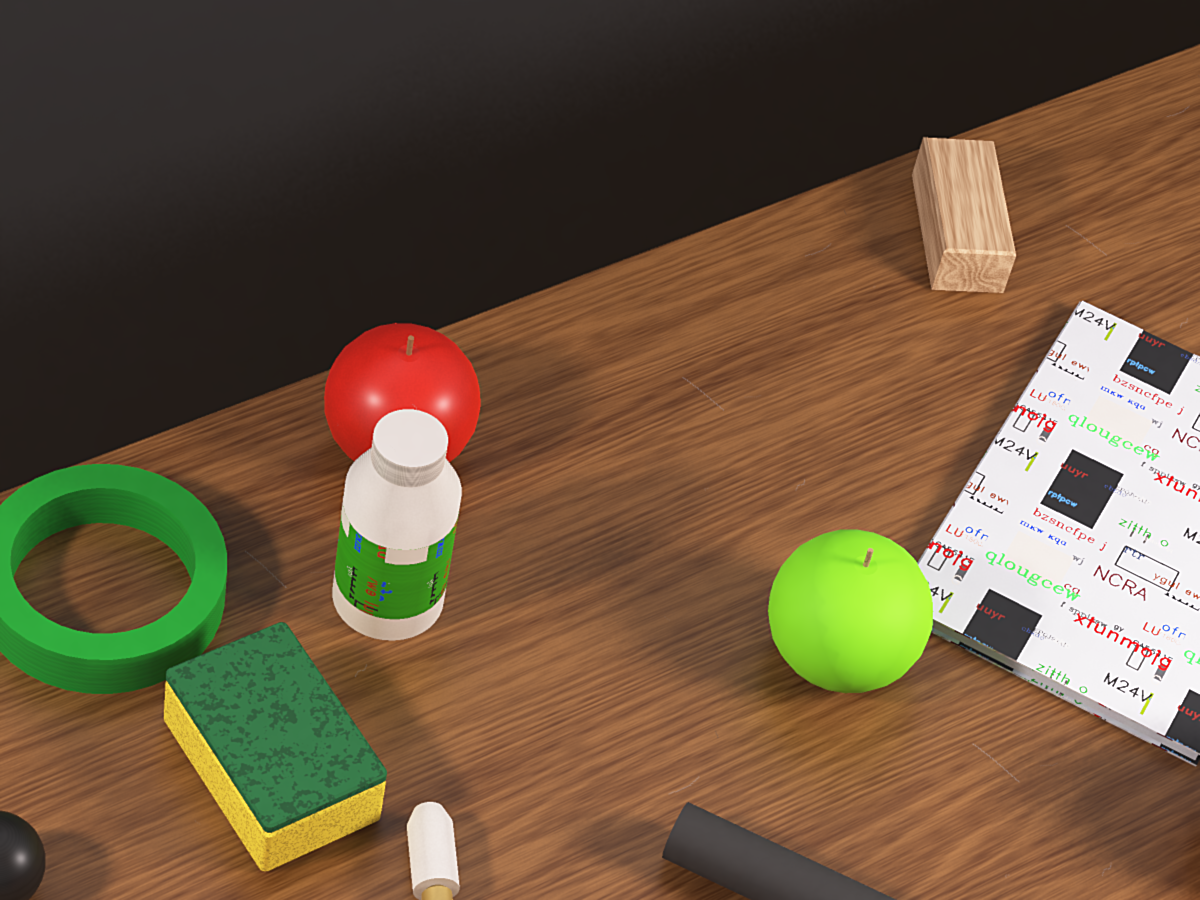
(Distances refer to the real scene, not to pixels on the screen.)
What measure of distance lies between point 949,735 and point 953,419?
17.8 cm

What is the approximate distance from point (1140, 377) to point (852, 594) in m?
0.25

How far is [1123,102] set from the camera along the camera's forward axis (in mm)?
1629

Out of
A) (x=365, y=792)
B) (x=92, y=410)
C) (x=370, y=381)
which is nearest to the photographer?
(x=365, y=792)

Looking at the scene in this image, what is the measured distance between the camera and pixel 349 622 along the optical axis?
135.2 cm

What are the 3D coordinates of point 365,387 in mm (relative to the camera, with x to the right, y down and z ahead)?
(-100, -27, 1366)

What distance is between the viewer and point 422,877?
126.1 centimetres

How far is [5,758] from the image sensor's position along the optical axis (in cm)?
128.9

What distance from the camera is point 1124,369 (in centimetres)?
149.8

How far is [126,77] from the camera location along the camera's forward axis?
164.9 cm

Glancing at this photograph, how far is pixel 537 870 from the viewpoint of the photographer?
1.29 m

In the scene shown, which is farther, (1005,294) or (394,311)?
(394,311)

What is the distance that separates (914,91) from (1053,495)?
2.250 ft

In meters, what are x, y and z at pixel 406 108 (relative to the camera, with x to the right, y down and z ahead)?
(-0.108, -0.191, 1.797)

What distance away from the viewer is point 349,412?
1370 mm

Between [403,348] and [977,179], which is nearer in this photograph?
[403,348]

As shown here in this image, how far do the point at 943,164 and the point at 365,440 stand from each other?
342 mm

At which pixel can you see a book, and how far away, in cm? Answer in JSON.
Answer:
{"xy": [1088, 534], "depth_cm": 143.0}
